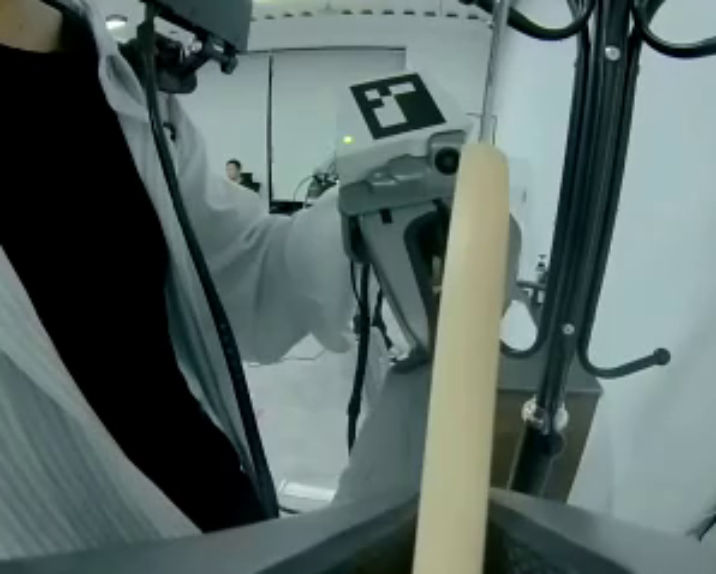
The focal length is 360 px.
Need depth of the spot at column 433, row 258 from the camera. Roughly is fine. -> 25 cm.
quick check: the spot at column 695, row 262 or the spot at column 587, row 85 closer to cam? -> The spot at column 587, row 85.
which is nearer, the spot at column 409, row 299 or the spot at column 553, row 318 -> The spot at column 409, row 299.
